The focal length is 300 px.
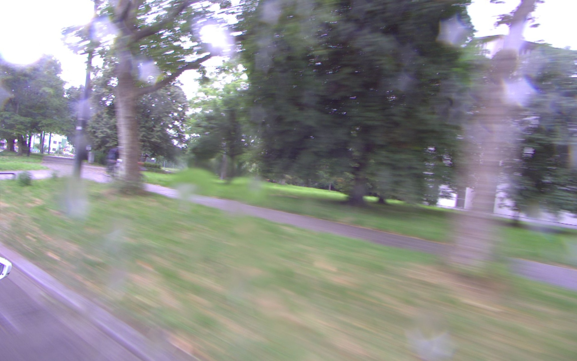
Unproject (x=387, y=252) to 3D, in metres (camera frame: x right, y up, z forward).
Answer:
(1.82, -1.14, 5.51)

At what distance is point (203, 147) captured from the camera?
67.7ft

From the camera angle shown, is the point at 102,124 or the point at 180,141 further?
the point at 180,141

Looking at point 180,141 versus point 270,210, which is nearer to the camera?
point 270,210

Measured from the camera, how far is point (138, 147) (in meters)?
9.68

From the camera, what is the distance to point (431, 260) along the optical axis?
5081 mm

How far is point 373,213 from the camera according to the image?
509 inches

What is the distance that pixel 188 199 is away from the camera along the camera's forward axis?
1012cm

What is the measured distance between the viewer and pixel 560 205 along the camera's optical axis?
44.8ft

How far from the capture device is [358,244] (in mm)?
5887

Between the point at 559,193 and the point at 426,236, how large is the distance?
10.1 m

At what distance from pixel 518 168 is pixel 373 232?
1236 centimetres

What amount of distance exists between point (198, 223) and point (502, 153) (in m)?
5.78

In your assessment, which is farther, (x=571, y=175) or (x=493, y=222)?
(x=571, y=175)

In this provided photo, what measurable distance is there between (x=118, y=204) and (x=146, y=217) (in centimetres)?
177

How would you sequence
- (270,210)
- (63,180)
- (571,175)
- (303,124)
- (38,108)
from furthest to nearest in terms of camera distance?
(38,108)
(571,175)
(63,180)
(303,124)
(270,210)

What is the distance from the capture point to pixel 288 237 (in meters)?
6.18

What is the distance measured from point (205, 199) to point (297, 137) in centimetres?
445

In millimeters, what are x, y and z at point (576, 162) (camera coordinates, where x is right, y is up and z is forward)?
(13639, 1175, 14095)

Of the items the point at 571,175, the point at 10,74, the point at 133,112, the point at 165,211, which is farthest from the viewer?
the point at 10,74

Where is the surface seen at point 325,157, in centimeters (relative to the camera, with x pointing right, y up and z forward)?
(152, 131, 1283)

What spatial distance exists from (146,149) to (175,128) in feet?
17.8

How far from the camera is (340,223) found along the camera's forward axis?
31.7 ft
